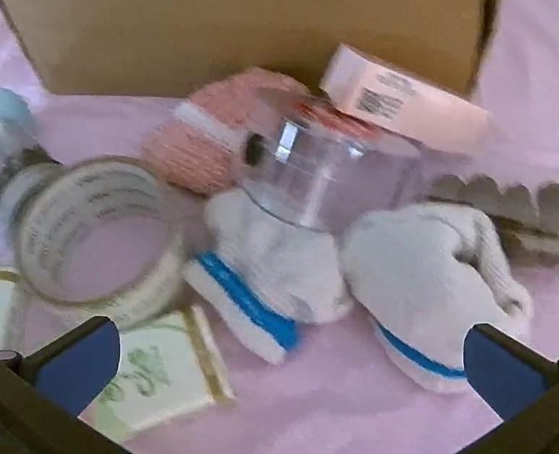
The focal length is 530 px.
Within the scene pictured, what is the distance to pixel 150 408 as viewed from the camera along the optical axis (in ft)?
0.703

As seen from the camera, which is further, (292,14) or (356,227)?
(292,14)

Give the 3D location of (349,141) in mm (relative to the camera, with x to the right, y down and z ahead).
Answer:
(28, -34, 214)

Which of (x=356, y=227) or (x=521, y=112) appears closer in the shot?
(x=356, y=227)

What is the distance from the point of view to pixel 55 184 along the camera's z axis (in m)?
0.253

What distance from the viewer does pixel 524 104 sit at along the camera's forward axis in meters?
0.310

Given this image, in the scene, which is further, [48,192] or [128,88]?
[128,88]

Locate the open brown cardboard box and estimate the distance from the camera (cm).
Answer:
(240,32), 27.7 cm

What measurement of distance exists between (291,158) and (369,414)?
4.54 inches

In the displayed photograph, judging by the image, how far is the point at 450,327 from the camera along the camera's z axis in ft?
0.634

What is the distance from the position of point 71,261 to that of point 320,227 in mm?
144

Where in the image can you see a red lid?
(347, 124)

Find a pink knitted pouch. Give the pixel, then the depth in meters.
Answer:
[204,132], 0.277 meters

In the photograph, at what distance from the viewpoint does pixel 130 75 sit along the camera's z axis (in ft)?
1.072

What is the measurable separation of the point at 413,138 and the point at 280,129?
75 millimetres

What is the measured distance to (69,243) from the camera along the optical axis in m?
0.280

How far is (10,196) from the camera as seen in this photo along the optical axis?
0.247 metres

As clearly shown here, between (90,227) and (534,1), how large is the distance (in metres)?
0.364

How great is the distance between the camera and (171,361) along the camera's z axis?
0.737 ft

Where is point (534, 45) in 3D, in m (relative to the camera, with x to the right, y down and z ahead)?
(0.182, -0.128, 0.339)
